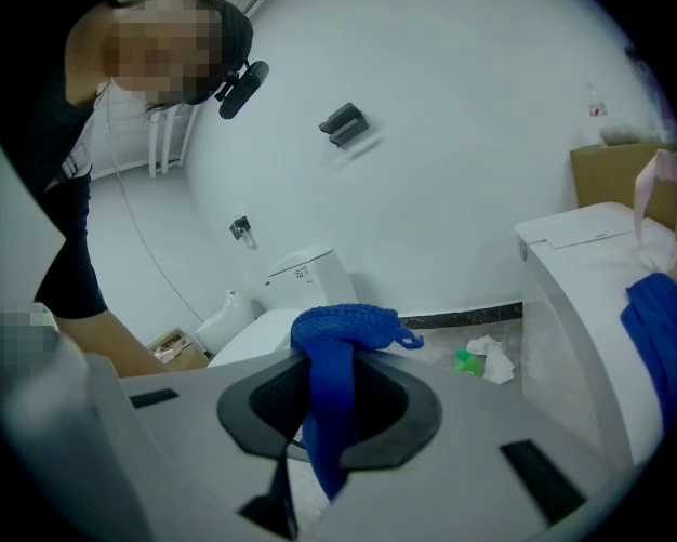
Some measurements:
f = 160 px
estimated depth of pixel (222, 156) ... 105.1 cm.
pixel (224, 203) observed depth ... 130.2 cm.
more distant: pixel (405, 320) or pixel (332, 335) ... Pixel (405, 320).
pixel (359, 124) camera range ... 50.5 cm.
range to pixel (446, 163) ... 46.2 cm.
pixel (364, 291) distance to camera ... 91.1 cm.
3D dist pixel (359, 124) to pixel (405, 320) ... 95.8 cm.
